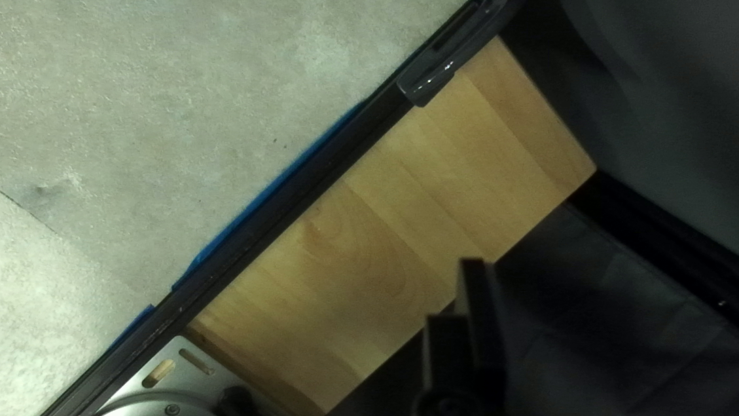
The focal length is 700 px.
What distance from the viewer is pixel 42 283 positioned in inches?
17.97

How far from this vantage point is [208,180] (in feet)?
1.494

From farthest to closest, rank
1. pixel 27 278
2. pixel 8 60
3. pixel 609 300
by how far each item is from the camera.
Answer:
pixel 609 300 > pixel 27 278 > pixel 8 60

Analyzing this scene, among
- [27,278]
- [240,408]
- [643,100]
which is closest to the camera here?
[27,278]

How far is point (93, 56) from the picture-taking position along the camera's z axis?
0.419 m

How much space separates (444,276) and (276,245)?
12.7 centimetres

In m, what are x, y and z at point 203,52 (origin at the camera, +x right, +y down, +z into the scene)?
(-0.099, -0.092, 0.430)

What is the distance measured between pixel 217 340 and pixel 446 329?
1.289 feet

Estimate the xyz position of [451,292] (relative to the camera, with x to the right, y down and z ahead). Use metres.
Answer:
(0.062, 0.064, 0.521)

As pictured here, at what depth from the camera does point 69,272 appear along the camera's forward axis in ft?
1.501

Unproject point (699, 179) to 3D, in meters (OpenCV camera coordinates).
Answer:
(0.273, -0.024, 0.576)

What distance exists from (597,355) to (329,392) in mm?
276

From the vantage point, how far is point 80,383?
1.578 feet

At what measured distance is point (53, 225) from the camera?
446 mm

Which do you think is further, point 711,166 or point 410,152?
point 711,166

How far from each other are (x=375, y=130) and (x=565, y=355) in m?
0.360

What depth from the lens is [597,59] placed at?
0.599m

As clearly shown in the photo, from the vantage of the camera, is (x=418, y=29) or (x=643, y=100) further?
(x=643, y=100)

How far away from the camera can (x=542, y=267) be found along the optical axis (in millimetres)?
796

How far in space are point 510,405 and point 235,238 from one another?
1.250 ft

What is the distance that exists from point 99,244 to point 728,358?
18.88 inches

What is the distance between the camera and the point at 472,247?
51.2cm

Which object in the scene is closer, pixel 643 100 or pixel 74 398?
pixel 74 398
